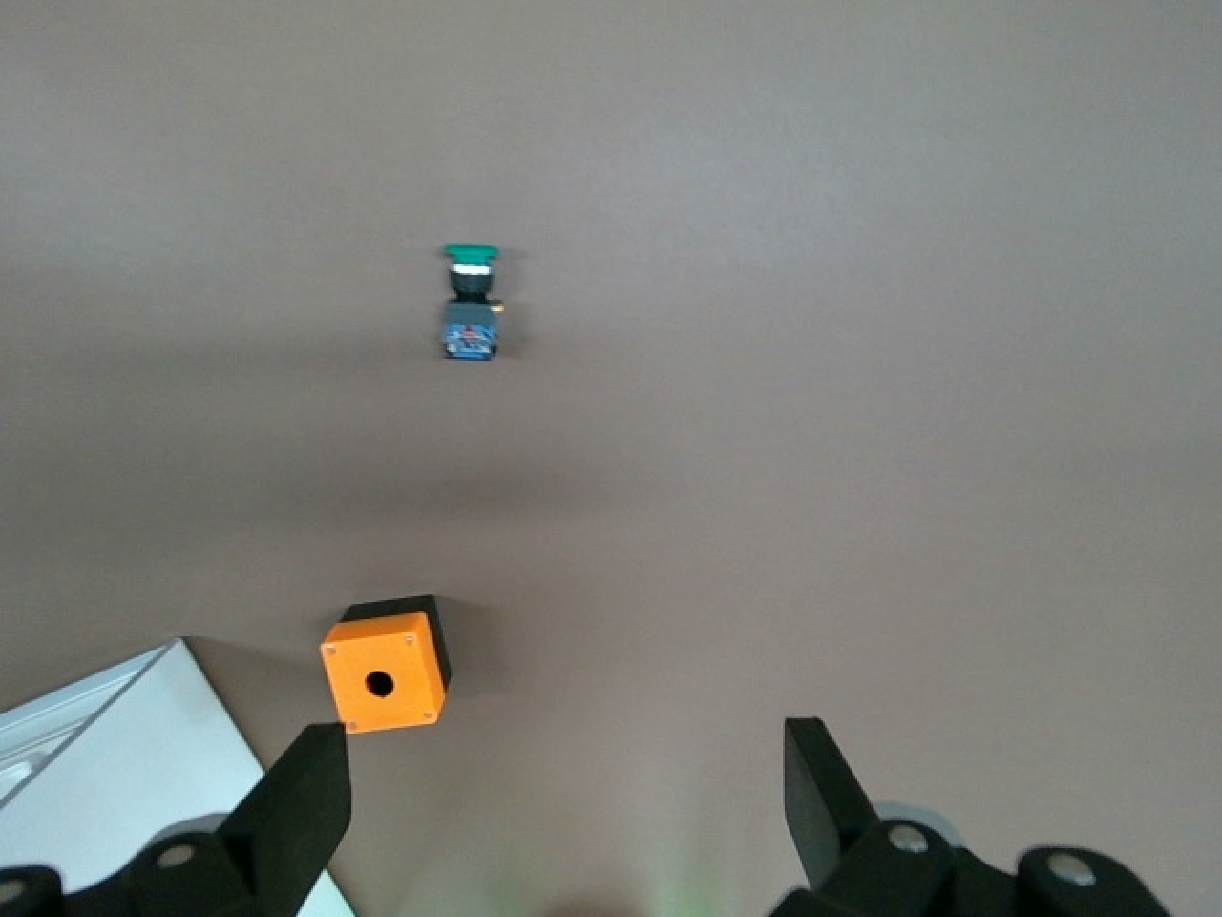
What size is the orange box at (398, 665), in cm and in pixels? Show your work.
True span: about 8.7 cm
Endpoints: (326, 675), (444, 660)
Apparent span = sqrt((444 - 326)^2 + (675 - 660)^2) = 119 px
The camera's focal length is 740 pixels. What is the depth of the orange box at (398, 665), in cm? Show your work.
Distance from the camera = focal length * true span / apparent span = 740 * 8.7 / 119 = 54.1 cm
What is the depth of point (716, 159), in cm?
51.3
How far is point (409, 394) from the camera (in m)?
0.555
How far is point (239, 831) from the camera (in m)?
0.113
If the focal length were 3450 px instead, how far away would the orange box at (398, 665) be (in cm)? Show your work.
Distance from the camera = focal length * true span / apparent span = 3450 * 8.7 / 119 = 252.2 cm
